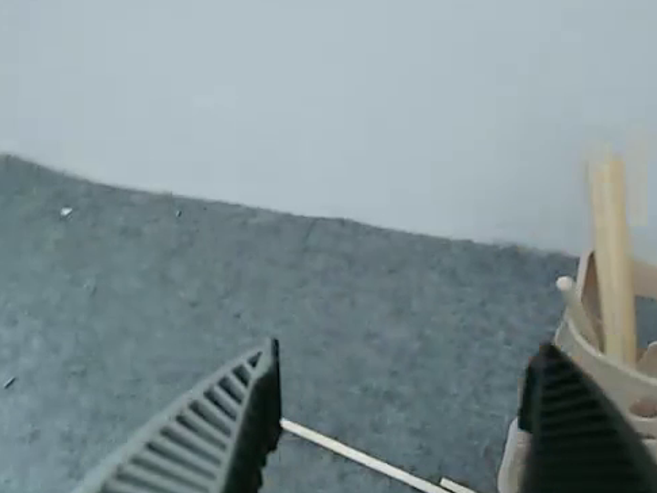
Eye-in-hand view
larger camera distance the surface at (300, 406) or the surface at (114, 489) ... The surface at (300, 406)
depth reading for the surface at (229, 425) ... 4 inches
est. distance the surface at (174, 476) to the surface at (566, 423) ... 2 inches
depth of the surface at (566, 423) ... 4 inches
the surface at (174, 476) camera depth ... 3 inches
